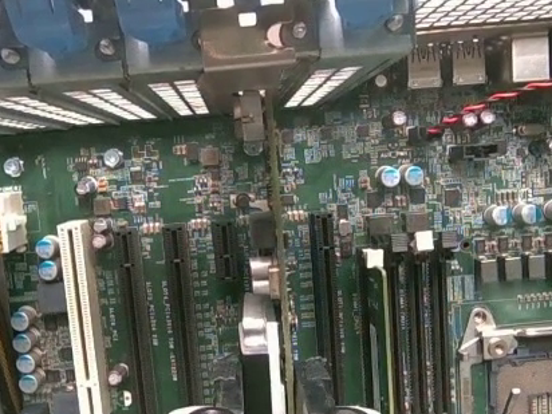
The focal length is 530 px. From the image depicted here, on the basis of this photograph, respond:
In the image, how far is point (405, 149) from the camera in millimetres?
228

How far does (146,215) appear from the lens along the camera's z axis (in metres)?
0.222

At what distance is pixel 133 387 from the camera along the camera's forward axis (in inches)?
8.92

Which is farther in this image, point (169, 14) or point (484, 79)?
point (484, 79)

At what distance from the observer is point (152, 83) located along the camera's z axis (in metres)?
0.124

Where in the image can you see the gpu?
(259,357)

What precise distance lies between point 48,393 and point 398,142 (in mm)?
186

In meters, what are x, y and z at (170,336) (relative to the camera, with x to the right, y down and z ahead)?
(-0.046, 0.057, 0.227)

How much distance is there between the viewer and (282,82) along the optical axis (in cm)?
14.1

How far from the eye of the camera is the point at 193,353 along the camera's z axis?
0.746 feet

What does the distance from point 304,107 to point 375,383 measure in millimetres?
121

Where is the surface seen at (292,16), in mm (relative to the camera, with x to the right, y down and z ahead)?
(3, -40, 113)

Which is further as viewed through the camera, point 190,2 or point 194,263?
point 194,263

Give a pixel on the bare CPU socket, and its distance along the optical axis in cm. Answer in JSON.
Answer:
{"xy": [544, 397], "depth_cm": 24.0}

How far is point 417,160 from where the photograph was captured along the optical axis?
0.228 m

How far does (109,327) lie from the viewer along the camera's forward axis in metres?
0.224

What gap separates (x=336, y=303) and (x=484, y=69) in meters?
0.112

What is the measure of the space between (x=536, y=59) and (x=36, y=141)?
20.0 cm
